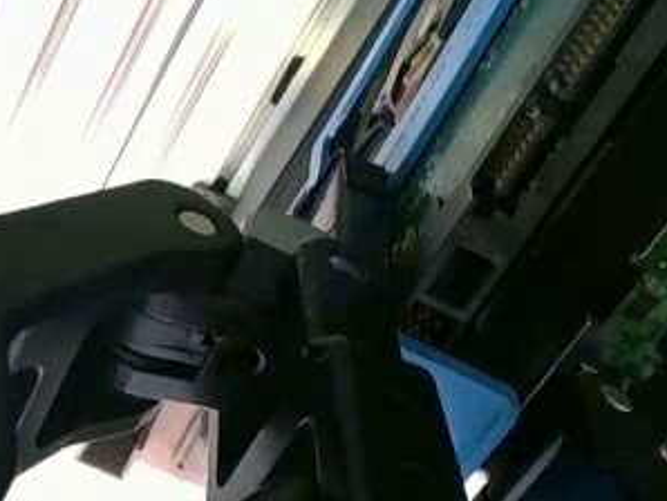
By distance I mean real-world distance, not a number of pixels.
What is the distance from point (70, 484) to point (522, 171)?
612mm

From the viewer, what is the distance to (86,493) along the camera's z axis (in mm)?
665

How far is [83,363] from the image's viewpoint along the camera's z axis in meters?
0.105

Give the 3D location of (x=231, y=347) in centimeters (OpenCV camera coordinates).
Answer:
(-1.3, 1.3, 11.5)

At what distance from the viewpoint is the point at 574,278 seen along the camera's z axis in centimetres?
12.5

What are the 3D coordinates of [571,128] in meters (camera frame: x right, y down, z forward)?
(0.032, -0.016, 0.120)

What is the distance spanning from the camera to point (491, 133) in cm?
12.7

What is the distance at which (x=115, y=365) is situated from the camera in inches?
4.27

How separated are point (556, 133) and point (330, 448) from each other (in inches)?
2.28

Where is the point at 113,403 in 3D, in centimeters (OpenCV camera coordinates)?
(-2.7, 1.9, 10.9)

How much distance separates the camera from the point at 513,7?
0.451ft

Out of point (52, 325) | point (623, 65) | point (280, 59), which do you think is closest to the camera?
point (52, 325)

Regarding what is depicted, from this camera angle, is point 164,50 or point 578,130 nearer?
point 578,130

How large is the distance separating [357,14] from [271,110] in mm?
74

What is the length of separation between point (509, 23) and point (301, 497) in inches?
3.36

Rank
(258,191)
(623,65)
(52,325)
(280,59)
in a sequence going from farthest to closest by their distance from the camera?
(258,191), (280,59), (623,65), (52,325)

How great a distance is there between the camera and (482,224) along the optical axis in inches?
4.94

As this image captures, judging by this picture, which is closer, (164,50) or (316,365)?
(316,365)

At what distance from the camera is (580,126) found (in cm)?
11.9

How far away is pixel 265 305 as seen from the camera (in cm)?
11.8

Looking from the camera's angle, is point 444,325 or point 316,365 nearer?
point 316,365

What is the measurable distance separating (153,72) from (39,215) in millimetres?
430
